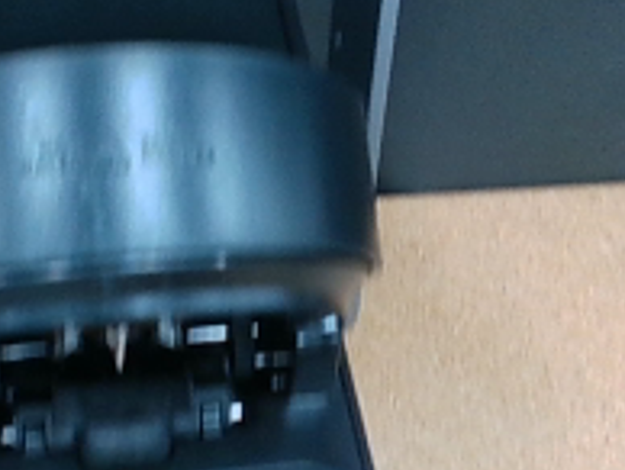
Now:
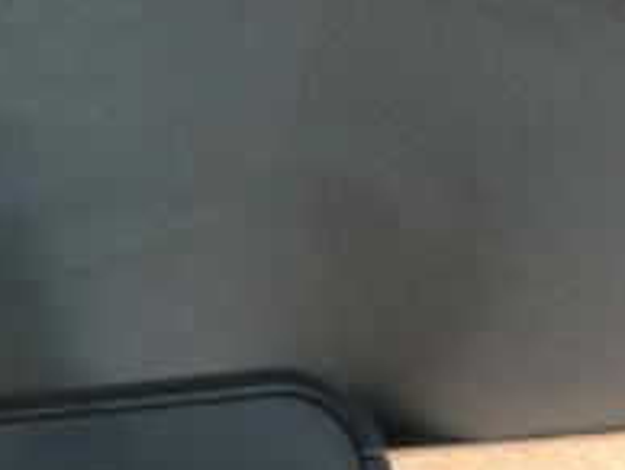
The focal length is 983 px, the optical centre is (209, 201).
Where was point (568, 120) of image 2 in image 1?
out of view
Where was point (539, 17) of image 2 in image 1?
out of view
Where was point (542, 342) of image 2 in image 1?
[442, 51]
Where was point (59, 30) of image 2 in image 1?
out of view
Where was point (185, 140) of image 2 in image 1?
out of view
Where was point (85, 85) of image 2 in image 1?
out of view
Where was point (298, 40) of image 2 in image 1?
out of view
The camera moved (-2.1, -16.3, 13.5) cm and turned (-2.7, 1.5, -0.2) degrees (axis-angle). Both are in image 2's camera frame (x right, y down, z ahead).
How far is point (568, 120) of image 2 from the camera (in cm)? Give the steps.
Same point in image 1: out of view, so can't triangulate
Depth ≈ 27.6 cm
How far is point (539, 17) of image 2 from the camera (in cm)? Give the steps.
Same point in image 1: out of view, so can't triangulate
Depth ≈ 24.7 cm
